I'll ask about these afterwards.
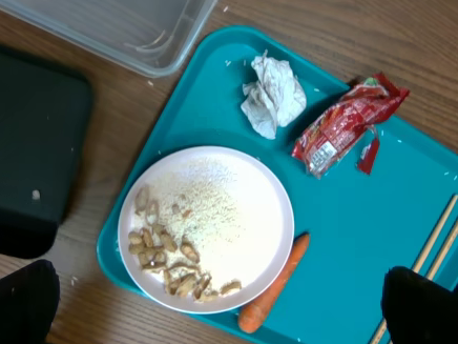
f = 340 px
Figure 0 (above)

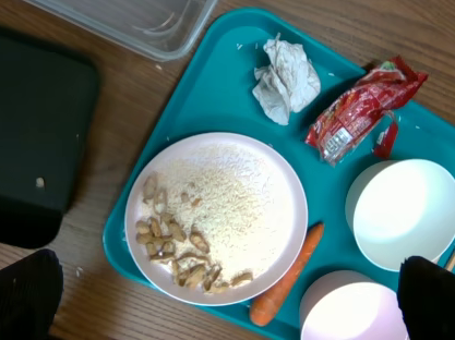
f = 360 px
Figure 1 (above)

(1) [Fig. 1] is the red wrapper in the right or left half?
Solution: right
